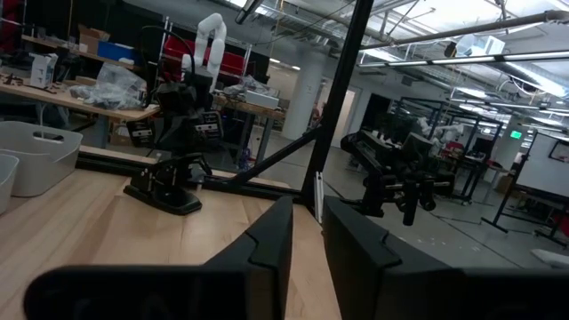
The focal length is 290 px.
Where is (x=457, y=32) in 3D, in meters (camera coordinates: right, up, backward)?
(2.535, 1.929, -4.222)

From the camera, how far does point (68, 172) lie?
607mm

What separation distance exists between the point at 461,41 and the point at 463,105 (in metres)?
1.121

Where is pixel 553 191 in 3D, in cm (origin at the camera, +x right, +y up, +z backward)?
(262.1, -28.4, -279.4)

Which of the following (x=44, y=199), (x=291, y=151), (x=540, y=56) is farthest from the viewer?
(x=540, y=56)

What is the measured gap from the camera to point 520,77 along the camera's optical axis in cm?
469.9

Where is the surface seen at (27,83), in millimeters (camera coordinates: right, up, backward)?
(-1582, 485, -1739)

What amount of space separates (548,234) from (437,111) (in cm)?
245.9

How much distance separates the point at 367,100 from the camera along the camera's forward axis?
513.1 cm

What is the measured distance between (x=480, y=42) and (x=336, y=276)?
5.608m

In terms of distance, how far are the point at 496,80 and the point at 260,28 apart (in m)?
4.278

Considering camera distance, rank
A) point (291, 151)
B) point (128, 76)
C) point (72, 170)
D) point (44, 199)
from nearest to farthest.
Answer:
point (44, 199), point (72, 170), point (291, 151), point (128, 76)

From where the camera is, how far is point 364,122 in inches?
202.28

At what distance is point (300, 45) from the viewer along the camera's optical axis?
5146 millimetres

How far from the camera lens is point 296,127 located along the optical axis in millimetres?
5358

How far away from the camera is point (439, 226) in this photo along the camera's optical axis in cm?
366.6

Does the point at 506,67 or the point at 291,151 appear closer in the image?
the point at 291,151

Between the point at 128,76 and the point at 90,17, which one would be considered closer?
the point at 128,76

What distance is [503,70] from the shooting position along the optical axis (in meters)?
4.728

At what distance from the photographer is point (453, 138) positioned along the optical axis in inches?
191.03

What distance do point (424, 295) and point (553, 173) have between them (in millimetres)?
3756

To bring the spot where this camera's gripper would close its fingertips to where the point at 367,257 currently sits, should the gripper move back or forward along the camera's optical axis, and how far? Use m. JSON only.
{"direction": "back", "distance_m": 0.045}

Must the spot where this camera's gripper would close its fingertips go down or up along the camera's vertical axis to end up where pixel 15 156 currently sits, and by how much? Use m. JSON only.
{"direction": "up", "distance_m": 0.028}

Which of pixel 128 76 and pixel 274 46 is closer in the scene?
pixel 128 76

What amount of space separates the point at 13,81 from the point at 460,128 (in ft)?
18.078

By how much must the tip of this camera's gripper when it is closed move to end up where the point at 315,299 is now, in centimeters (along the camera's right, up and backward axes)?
(3.5, -19.4, -33.7)

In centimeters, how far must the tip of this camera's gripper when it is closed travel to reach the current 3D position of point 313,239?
56.3
